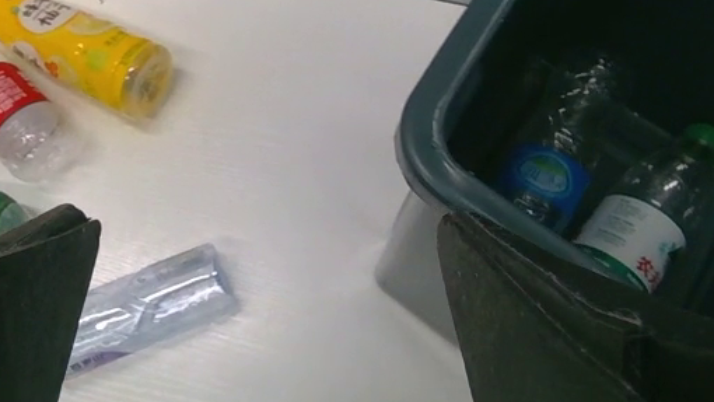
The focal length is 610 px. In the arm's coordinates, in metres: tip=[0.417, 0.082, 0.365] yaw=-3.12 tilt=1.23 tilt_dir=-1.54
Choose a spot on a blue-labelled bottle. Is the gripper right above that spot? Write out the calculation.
Blue-labelled bottle: at (548, 168)
Spot straight below the gripper: (275, 318)
Gap right in the picture ~ 0.205 m
Gap up in the picture ~ 0.104 m
Picture right, in the arm's axes = (cos(yaw), sin(yaw)) = (cos(-3.12), sin(-3.12)) = (-1.000, -0.022)
Picture up, in the arm's axes = (-sin(yaw), cos(yaw)) = (0.022, -1.000)
Move = gap right * picture right + gap up * picture up = 0.205 * (-1.000, -0.022) + 0.104 * (0.022, -1.000) = (-0.203, -0.109) m
Target = tip + move = (0.417, 0.082) + (-0.203, -0.109) = (0.214, -0.027) m
Distance to move = sqrt((-0.203)**2 + (-0.109)**2) = 0.230 m
Lined up (within 0.02 m)? 0.230 >= 0.02, so no
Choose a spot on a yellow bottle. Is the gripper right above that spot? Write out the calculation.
Yellow bottle: at (102, 60)
Spot straight below the gripper: (275, 318)
Gap right in the picture ~ -0.139 m
Gap up in the picture ~ 0.193 m
Picture right, in the arm's axes = (cos(yaw), sin(yaw)) = (cos(-3.12), sin(-3.12)) = (-1.000, -0.022)
Picture up, in the arm's axes = (-sin(yaw), cos(yaw)) = (0.022, -1.000)
Move = gap right * picture right + gap up * picture up = -0.139 * (-1.000, -0.022) + 0.193 * (0.022, -1.000) = (0.143, -0.190) m
Target = tip + move = (0.417, 0.082) + (0.143, -0.190) = (0.560, -0.108) m
Distance to move = sqrt(0.143**2 + (-0.190)**2) = 0.238 m
Lined up (within 0.02 m)? 0.238 >= 0.02, so no
